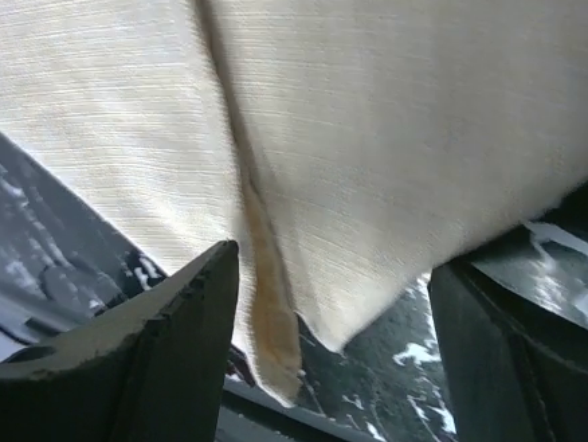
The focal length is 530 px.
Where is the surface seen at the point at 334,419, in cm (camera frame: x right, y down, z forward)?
(2.1, 10.1, 27.1)

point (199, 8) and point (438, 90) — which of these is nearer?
point (438, 90)

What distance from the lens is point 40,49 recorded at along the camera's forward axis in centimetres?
17.6

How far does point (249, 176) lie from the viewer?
157 millimetres

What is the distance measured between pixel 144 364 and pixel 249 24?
0.271 feet

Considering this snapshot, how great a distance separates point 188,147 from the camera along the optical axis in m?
0.160

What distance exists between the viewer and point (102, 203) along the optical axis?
0.198 metres

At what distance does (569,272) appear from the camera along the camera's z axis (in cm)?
12.4

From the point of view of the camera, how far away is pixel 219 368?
13.1cm

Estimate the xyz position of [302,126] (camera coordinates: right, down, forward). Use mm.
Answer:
(2, -24, 135)

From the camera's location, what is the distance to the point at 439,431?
0.214m

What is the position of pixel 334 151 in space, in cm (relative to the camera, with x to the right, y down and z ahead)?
(1.1, -1.8, 13.4)

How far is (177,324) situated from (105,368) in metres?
0.028

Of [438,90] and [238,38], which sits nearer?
[438,90]

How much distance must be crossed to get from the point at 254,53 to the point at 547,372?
0.098 metres

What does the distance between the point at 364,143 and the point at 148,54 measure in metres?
0.069

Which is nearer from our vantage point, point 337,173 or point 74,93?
point 337,173

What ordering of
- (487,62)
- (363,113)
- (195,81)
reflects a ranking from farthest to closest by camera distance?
(195,81) > (363,113) > (487,62)

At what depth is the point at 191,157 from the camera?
16.1 centimetres

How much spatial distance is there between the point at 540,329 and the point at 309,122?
74 mm

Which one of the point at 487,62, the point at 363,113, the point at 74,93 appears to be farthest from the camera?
the point at 74,93

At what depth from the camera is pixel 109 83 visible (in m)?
0.165

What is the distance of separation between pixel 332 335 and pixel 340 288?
27mm
